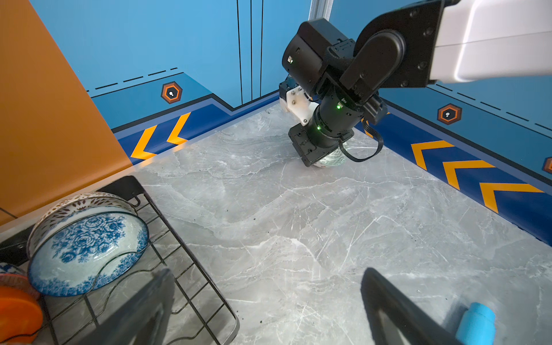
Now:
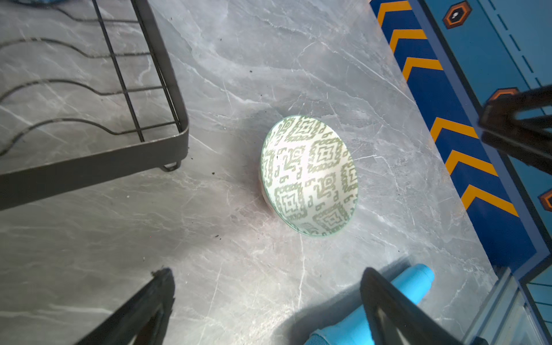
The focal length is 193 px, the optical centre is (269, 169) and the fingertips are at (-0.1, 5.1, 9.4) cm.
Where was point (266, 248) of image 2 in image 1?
out of view
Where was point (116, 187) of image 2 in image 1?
out of view
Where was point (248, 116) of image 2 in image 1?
[266, 256]
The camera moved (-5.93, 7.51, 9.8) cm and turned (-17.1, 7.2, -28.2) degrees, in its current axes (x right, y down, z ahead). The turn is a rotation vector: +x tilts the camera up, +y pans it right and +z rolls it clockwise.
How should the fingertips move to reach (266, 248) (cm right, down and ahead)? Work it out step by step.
Match in image 1: out of view, so can't triangulate
Depth by eye ≈ 21.1 cm
Right of the camera ≈ -0.3 cm
Down from the camera ≈ 8.1 cm
Offset = (right, down, depth) - fingertips = (-0.3, 8.1, 21.1) - (-0.1, 5.1, 9.4) = (-0.2, 3.0, 11.7) cm
Between the fingers? no
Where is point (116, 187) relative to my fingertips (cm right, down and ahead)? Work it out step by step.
Match in image 1: out of view, so can't triangulate
Depth by eye ≈ 17.1 cm
Right of the camera = (x - centre x) × depth / focal length = (116 - 269) × 17.1 / 193 = -13.6 cm
Down from the camera = (y - centre y) × depth / focal length = (187 - 169) × 17.1 / 193 = 1.6 cm
Offset = (right, down, depth) - fingertips = (-13.6, 1.6, 17.1) - (-0.1, 5.1, 9.4) = (-13.5, -3.5, 7.7) cm
Between the fingers? no
